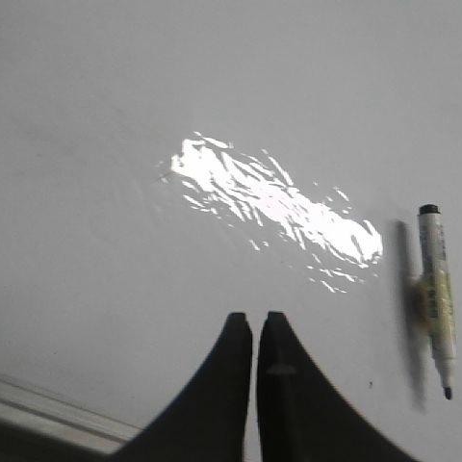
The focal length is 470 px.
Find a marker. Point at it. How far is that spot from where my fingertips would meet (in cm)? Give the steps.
Where the fingertips would meet: pixel (256, 346), depth ≈ 11.6 cm
Marker: pixel (436, 279), depth ≈ 32.6 cm
Forward = object depth − fingertip depth = 32.6 − 11.6 = 21.0 cm
Right of the fingertips ≈ 12.2 cm
Down from the fingertips ≈ 1.3 cm
Straight-line distance = √(forward² + right² + down²) = √(21.0² + 12.2² + 1.3²) = 24.3 cm
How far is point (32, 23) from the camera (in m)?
0.293
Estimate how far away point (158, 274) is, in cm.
27.8
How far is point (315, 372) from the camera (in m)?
0.086
